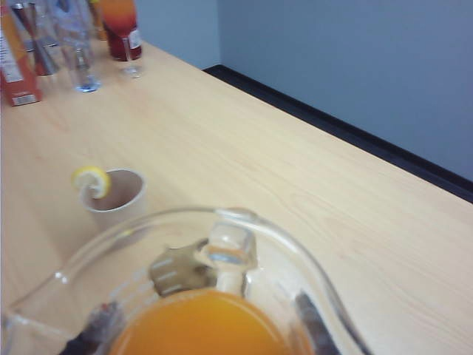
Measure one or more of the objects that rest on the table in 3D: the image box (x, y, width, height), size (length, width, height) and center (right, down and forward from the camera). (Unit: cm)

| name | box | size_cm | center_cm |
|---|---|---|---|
| white paper cup | [80, 169, 66, 62] | [7.4, 6.9, 9.3] | [-14.6, 5.0, 43.6] |

